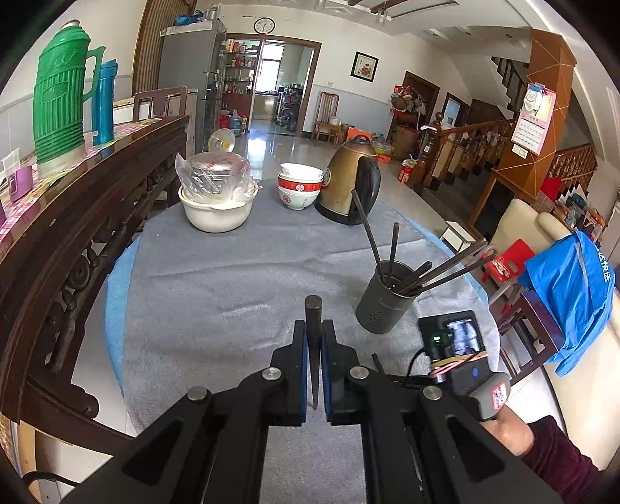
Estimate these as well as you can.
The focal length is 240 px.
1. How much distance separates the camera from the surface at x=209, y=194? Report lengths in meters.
0.422 m.
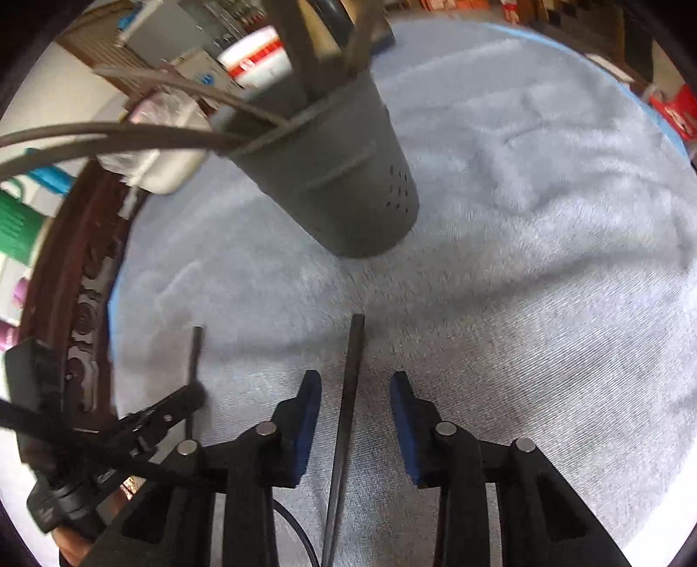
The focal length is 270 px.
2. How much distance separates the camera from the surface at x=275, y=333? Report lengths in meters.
0.172 m.
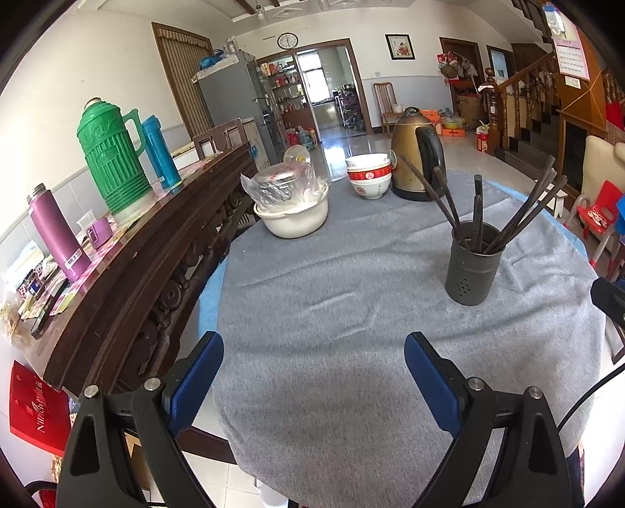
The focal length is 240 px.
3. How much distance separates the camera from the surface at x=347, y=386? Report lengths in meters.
0.267 m.
